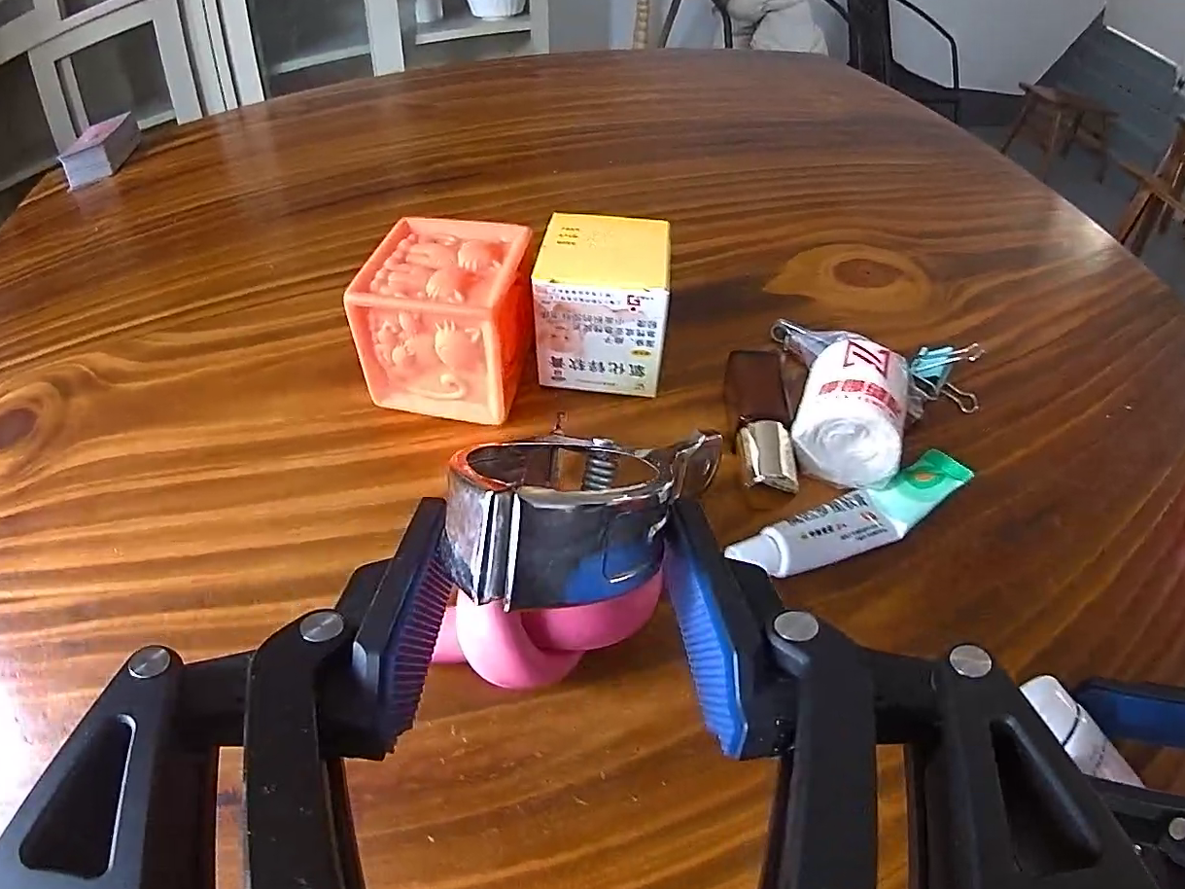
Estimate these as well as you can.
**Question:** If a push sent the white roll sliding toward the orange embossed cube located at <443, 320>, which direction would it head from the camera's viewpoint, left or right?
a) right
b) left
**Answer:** b) left

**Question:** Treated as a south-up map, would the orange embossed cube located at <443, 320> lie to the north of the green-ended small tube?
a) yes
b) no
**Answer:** b) no

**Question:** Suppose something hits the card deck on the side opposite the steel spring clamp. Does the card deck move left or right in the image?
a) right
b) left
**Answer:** a) right

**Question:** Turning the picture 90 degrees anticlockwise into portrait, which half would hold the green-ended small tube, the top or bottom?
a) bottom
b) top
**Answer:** b) top

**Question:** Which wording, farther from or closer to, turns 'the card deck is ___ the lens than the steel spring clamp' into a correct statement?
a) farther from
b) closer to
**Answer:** a) farther from

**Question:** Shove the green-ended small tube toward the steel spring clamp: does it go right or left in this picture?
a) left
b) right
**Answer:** a) left

